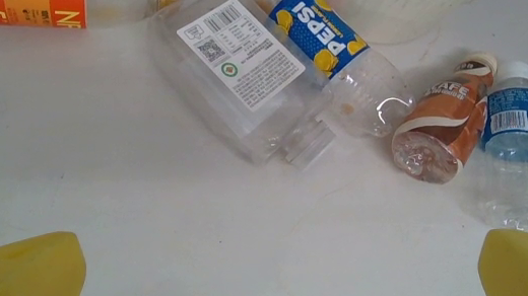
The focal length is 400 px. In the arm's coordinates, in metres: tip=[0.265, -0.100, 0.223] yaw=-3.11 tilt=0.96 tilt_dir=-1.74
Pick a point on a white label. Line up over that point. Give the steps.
White label: pixel (245, 68)
Spot straight below the gripper: (197, 291)
Offset right in the image ≈ 0.018 m
Offset up in the image ≈ 0.153 m
Image right, in the arm's axes = (cos(yaw), sin(yaw)) = (cos(-3.11), sin(-3.11)) = (-1.000, -0.032)
Image up, in the arm's axes = (-sin(yaw), cos(yaw)) = (0.032, -1.000)
Move = offset right × image right + offset up × image up = 0.018 × (-1.000, -0.032) + 0.153 × (0.032, -1.000) = (-0.013, -0.154) m
New position = tip + move = (0.265, -0.100) + (-0.013, -0.154) = (0.252, -0.254) m
Distance to move = √((-0.013)² + (-0.154)²) = 0.155 m
Lined up before the move (within 0.02 m)? 0.155 ≥ 0.02, so no
